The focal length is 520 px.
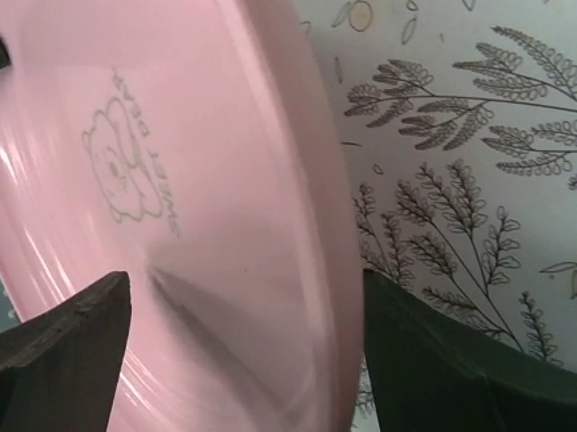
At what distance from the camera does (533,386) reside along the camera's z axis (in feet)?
0.23

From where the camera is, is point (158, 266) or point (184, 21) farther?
point (158, 266)

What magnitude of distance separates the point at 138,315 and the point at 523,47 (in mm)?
136

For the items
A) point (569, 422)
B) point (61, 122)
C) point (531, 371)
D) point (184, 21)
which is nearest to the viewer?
point (569, 422)

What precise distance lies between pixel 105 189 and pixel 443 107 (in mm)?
104

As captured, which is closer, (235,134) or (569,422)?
(569,422)

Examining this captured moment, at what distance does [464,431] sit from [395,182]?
0.328ft

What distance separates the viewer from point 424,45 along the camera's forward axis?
152 millimetres

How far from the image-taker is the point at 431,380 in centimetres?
9.2

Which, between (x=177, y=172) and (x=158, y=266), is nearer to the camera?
(x=177, y=172)

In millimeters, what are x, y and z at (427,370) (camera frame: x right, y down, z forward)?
(24, 27, 94)

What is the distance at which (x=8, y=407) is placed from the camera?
7.2 centimetres

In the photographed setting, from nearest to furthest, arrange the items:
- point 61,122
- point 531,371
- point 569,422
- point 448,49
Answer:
point 569,422
point 531,371
point 448,49
point 61,122

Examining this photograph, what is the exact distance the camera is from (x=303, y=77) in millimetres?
77

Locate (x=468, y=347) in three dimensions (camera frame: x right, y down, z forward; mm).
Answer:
(30, 22, 91)

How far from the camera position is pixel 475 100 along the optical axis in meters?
0.14

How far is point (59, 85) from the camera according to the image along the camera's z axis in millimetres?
162

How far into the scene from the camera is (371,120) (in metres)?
0.17

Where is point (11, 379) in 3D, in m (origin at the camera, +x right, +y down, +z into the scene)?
(-0.040, 0.024, 0.073)

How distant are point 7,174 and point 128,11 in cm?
11.9

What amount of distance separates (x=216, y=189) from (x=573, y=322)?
0.10 meters

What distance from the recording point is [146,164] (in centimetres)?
13.6

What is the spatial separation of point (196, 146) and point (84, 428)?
0.06m
